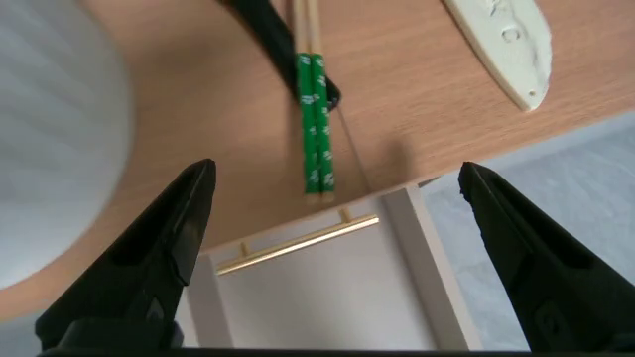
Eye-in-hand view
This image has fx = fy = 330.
1. Is the point at [162, 181] less than 0.31 metres out from the lens?
Yep
2. Is the white knife located at [506, 45] less than 0.086 metres out from the lens?
Nope
3. Is the point at [371, 282] less than 0.86 metres out from the lens?
Yep
4. Is the point at [354, 288] less than 0.4 metres out from the lens?
Nope
5. Is the point at [491, 130] less than 0.092 metres out from the lens?
Nope
6. Is the point at [330, 297] less than 0.9 metres out from the lens?
Yep
7. Depth to the point at [293, 80], please. (Unit: meters)
0.182 metres
8. If I'm looking through this camera, how far away is the point at [628, 95]? (Unit: meters)
0.175 metres
